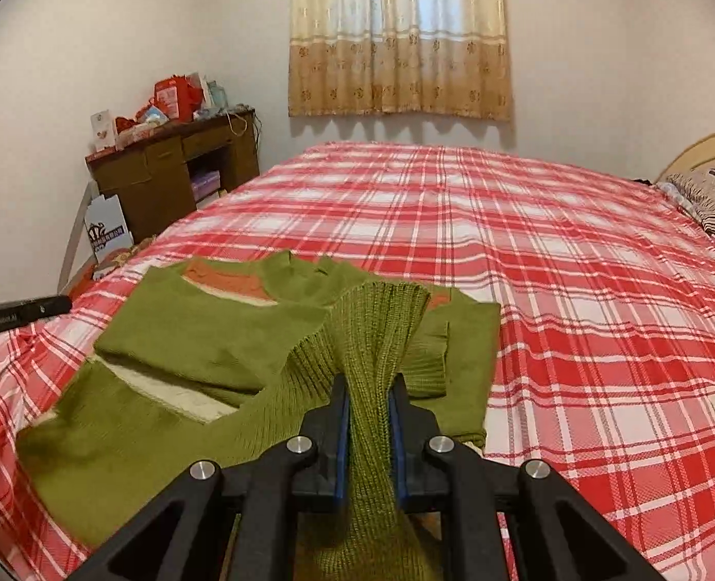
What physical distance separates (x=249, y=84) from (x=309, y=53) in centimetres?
54.3

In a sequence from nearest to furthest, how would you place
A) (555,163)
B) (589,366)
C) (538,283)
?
(589,366) < (538,283) < (555,163)

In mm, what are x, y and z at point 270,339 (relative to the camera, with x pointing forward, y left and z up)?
(273, 77, -43)

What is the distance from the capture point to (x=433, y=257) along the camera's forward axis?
41.0 centimetres

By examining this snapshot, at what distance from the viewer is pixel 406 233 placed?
0.476m

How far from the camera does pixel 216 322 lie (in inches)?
11.56

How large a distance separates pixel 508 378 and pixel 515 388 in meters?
0.014

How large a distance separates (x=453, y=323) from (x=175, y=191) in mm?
1706

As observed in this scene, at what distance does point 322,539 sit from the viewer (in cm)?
7.6

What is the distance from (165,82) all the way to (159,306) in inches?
84.06

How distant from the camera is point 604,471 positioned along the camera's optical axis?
15.0 centimetres

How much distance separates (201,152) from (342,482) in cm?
200.7

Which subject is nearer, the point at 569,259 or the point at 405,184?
the point at 569,259

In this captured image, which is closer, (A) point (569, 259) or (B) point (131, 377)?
(B) point (131, 377)

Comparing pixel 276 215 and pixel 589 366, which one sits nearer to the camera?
pixel 589 366

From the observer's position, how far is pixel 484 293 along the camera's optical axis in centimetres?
33.2

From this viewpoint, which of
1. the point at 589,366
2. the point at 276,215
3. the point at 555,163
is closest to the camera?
the point at 589,366

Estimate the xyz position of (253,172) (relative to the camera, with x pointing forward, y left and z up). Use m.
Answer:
(2.167, 0.779, 0.881)

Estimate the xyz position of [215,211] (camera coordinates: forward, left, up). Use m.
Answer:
(0.608, 0.299, 0.168)

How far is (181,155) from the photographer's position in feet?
4.730

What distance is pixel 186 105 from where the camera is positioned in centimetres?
166.3

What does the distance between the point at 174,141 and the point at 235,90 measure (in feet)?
3.026

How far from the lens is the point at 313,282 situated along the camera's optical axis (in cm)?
35.8
